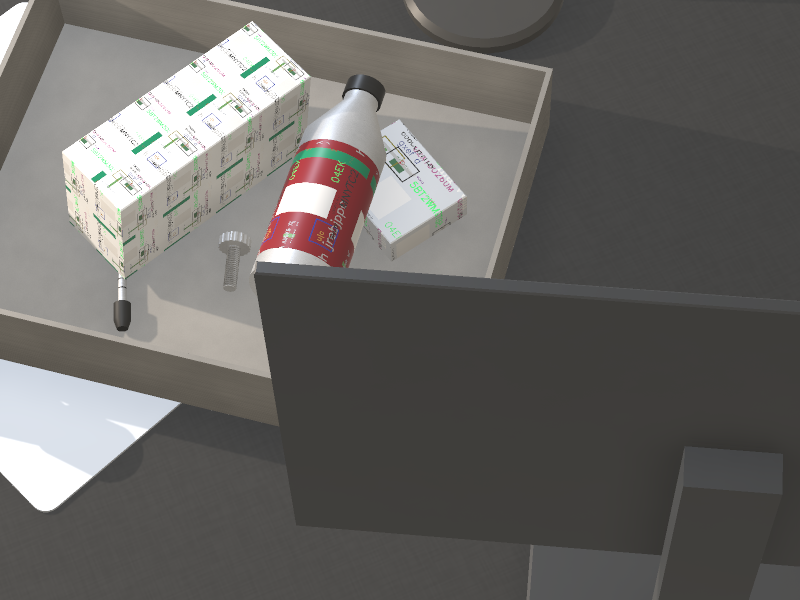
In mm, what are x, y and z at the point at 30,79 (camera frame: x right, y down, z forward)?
(-286, -171, 1652)

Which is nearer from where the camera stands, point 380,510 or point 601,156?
point 380,510

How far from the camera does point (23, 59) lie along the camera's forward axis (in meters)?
1.627

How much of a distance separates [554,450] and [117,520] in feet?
1.302

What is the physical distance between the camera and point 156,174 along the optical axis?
1499 mm

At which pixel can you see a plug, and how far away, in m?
(122,307), 1.556 m

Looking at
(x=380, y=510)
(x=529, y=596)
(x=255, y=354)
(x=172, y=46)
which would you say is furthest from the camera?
(x=172, y=46)

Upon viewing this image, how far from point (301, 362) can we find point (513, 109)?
52.2 centimetres

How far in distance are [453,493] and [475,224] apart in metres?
0.352

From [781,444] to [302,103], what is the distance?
527mm

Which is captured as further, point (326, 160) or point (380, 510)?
point (326, 160)

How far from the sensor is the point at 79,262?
62.63 inches

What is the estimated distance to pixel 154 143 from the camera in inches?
59.48

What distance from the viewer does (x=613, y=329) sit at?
3.592 feet

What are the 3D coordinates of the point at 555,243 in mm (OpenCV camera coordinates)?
(116, -42, 1595)

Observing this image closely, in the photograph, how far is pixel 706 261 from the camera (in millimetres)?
1584

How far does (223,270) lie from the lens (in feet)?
5.198

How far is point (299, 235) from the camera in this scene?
1.484m

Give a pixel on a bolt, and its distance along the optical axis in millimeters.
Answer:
(233, 252), 1574 millimeters
